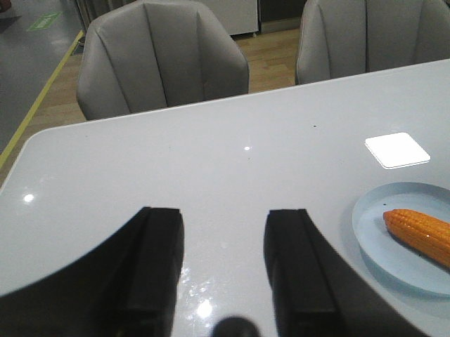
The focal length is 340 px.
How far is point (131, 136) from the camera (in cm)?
75.6
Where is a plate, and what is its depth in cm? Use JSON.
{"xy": [430, 199], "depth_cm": 51.4}
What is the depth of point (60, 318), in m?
0.06
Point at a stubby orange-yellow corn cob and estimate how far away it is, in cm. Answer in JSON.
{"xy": [420, 231], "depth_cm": 43.5}
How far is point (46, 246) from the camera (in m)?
0.54
